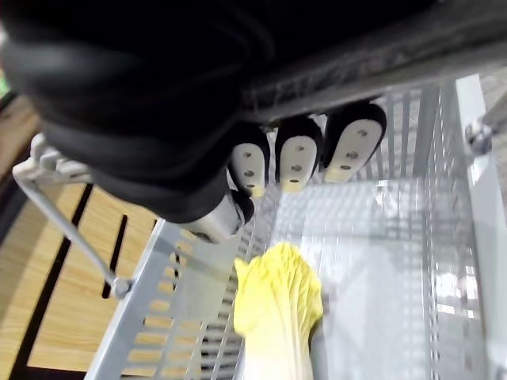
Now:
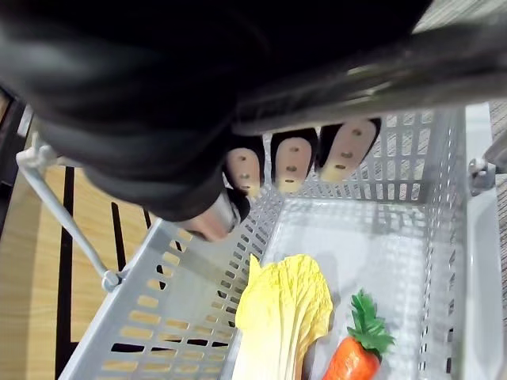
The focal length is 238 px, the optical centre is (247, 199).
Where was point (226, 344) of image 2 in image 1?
out of view
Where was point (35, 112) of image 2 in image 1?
on the gripper
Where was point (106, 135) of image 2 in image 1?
on the gripper
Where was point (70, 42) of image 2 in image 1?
on the gripper
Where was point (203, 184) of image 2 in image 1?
on the gripper
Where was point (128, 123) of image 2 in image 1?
on the gripper
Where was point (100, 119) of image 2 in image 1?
on the gripper
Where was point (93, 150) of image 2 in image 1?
on the gripper
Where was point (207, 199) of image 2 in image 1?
on the gripper
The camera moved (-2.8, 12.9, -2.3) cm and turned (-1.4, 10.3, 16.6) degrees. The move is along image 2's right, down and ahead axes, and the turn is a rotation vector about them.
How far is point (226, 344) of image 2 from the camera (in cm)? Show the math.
Same point in image 1: out of view, so can't triangulate
Depth ≈ 29.1 cm
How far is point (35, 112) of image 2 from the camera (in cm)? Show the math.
Same point in image 1: it moves with the camera, so can't triangulate
Depth ≈ 5.1 cm
